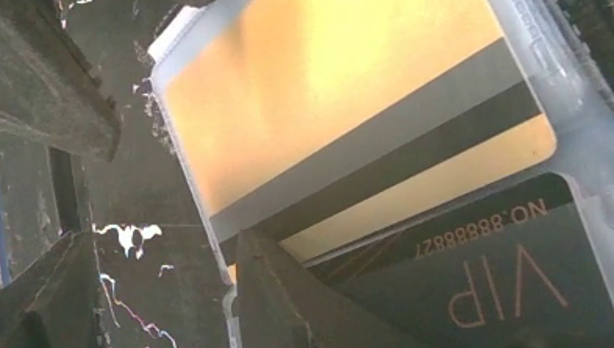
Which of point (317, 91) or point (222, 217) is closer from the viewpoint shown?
point (317, 91)

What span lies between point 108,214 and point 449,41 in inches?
5.64

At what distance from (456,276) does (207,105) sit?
0.074m

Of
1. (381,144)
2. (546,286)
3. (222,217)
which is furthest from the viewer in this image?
(222,217)

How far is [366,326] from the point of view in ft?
0.296

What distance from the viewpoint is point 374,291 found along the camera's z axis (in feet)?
0.428

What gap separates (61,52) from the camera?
0.107 meters

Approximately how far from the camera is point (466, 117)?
4.62 inches

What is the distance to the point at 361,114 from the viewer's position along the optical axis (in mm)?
131

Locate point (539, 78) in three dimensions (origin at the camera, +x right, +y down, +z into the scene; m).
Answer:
(0.034, -0.014, 0.110)

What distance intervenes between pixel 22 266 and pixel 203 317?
0.451 ft

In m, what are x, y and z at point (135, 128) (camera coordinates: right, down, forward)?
(-0.053, -0.014, 0.204)

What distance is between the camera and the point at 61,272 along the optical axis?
0.107 meters

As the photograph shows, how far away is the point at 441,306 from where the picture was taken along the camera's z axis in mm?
120

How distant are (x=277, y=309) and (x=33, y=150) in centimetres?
20.5

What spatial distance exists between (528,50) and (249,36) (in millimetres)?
62

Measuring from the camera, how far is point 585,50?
111 mm

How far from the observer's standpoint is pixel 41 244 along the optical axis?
0.895 feet

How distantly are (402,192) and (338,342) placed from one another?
0.048 meters

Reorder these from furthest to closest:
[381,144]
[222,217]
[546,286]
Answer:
[222,217], [381,144], [546,286]

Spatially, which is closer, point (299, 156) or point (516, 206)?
point (516, 206)

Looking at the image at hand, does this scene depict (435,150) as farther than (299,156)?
No

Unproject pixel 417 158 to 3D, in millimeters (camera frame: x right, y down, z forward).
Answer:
(19, -3, 124)
